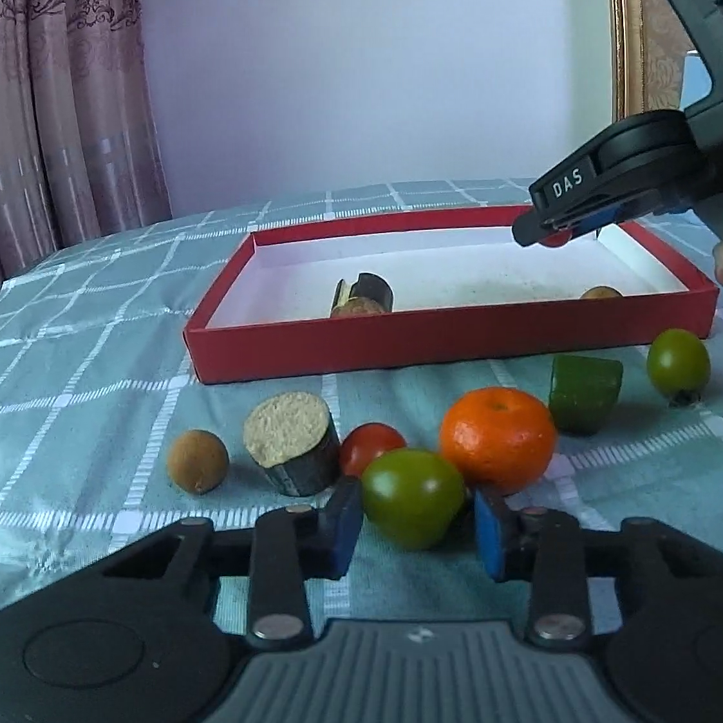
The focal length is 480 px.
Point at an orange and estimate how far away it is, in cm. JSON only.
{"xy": [498, 437], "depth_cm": 16.5}
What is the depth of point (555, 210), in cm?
19.6
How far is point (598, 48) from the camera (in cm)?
90.5
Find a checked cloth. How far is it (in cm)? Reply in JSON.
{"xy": [47, 378], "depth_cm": 26.3}
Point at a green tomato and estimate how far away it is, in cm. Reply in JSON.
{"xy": [413, 497], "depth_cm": 14.7}
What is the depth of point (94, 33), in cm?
76.4
